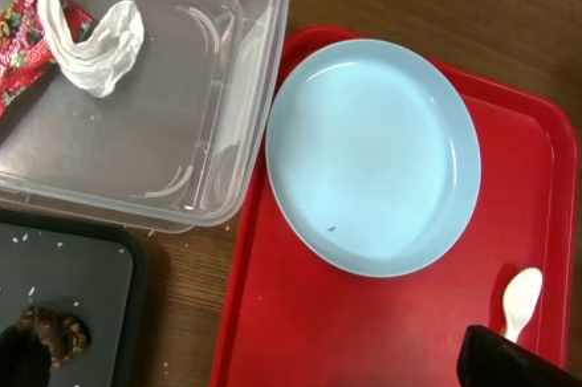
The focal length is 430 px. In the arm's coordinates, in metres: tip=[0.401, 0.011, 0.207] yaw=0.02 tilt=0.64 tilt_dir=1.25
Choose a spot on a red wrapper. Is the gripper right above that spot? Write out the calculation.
Red wrapper: pixel (1, 60)
Where the gripper would land: (178, 284)
Offset right in the image ≈ -0.117 m
Offset up in the image ≈ 0.141 m
Image right, in the arm's axes = (cos(yaw), sin(yaw)) = (cos(0.02), sin(0.02)) = (1.000, 0.020)
Image up, in the arm's axes = (-sin(yaw), cos(yaw)) = (-0.020, 1.000)
Move = offset right × image right + offset up × image up = -0.117 × (1.000, 0.020) + 0.141 × (-0.020, 1.000) = (-0.120, 0.139) m
Goal = tip + move = (0.401, 0.011) + (-0.120, 0.139) = (0.281, 0.150) m
Distance to move = √((-0.120)² + 0.139²) = 0.184 m
Lined up (within 0.02 m)? 0.184 ≥ 0.02, so no
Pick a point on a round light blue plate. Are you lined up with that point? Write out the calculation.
Round light blue plate: pixel (373, 149)
Where the gripper would land: (178, 284)
Offset right in the image ≈ 0.152 m
Offset up in the image ≈ 0.107 m
Image right, in the arm's axes = (cos(yaw), sin(yaw)) = (cos(0.02), sin(0.02)) = (1.000, 0.020)
Image up, in the arm's axes = (-sin(yaw), cos(yaw)) = (-0.020, 1.000)
Move = offset right × image right + offset up × image up = 0.152 × (1.000, 0.020) + 0.107 × (-0.020, 1.000) = (0.150, 0.110) m
Goal = tip + move = (0.401, 0.011) + (0.150, 0.110) = (0.551, 0.121) m
Distance to move = √(0.150² + 0.110²) = 0.186 m
Lined up (within 0.02 m)? 0.186 ≥ 0.02, so no
